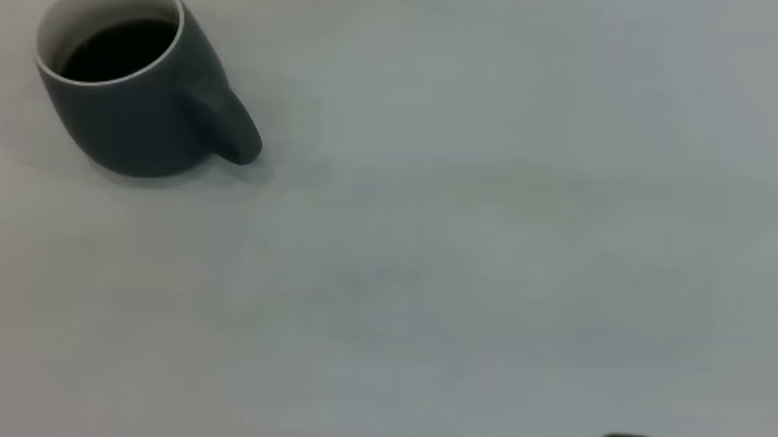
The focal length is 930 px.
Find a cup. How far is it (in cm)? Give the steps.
Location: (134, 97)
Edges: (66, 126), (212, 48)
Apparent size = √((212 − 66)² + (126 − 48)²) = 166 px
Actual size ≈ 9.3 cm
Depth = focal length × actual size ÷ apparent size = 930 × 9.3 ÷ 166 = 52.1 cm
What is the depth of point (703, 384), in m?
0.501
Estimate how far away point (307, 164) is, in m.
0.572
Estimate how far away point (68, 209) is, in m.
0.554
